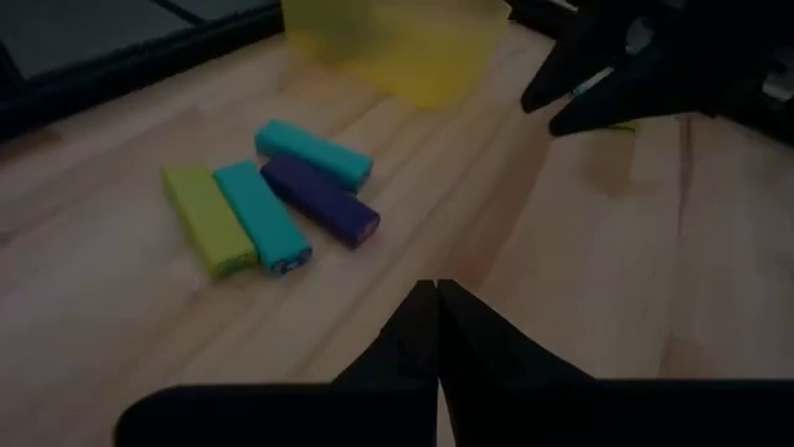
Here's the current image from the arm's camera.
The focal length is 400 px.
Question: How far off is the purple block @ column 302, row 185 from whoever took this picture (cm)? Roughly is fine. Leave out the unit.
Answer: 24

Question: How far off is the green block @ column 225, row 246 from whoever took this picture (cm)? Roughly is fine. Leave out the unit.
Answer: 20

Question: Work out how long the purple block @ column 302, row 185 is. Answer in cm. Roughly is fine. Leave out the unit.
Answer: 8

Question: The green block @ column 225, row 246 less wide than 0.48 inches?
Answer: No

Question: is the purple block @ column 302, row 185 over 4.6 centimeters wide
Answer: No

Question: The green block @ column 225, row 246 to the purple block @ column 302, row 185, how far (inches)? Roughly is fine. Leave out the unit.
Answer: 2

